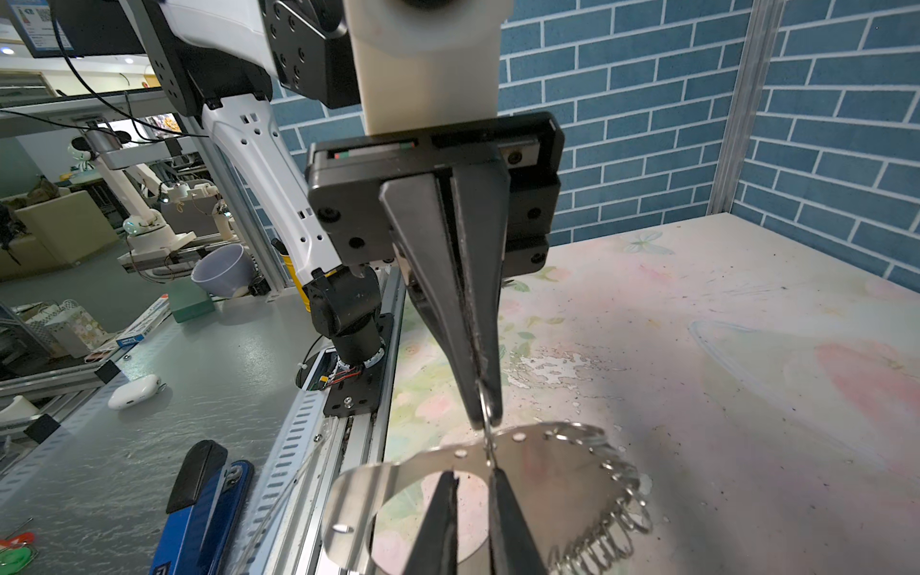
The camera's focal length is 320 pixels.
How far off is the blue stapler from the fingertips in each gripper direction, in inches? 9.6 in left, 8.0 in down and 4.7 in forward, relative to the hand.
